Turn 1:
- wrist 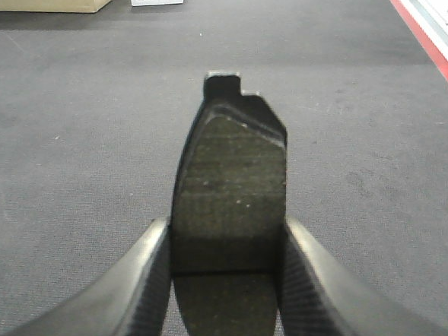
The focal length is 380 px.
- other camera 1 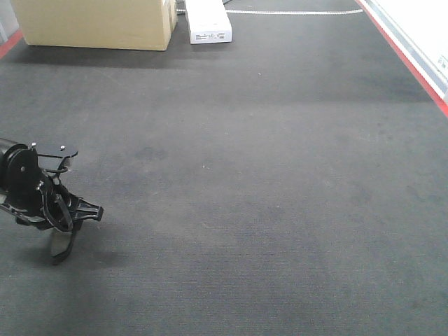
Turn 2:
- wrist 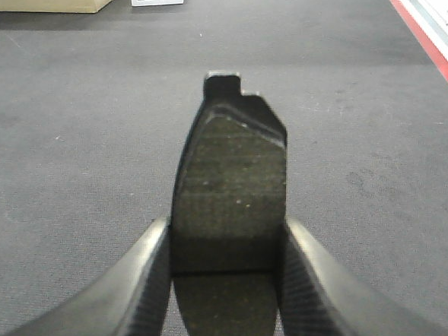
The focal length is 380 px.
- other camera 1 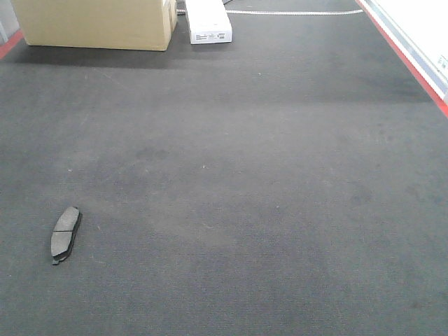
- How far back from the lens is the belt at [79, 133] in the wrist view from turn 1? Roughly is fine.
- 56 cm, roughly.
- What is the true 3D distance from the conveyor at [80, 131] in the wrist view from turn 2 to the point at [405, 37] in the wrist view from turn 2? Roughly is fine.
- About 66 cm, straight-line.
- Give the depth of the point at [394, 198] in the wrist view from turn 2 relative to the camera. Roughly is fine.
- Roughly 43 cm from the viewpoint.
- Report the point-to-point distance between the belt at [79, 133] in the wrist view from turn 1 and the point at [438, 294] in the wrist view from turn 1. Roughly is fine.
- Best guess: 49 cm.
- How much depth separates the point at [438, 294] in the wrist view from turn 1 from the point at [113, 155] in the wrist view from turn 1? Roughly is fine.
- I'd say 18 cm.
